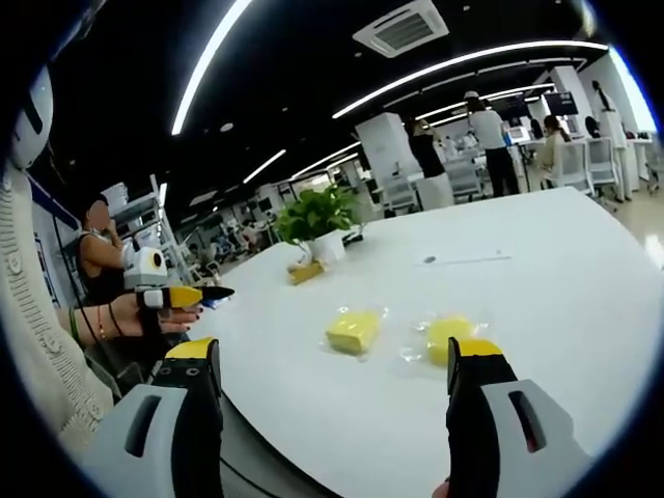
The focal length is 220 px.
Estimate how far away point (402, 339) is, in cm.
36.3
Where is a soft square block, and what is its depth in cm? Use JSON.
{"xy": [351, 334], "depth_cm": 37.8}
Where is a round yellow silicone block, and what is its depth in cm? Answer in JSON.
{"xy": [458, 327], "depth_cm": 27.9}
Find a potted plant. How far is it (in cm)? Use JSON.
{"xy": [309, 222], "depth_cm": 78.3}
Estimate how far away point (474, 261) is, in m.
0.49
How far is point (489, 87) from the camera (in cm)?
352.8
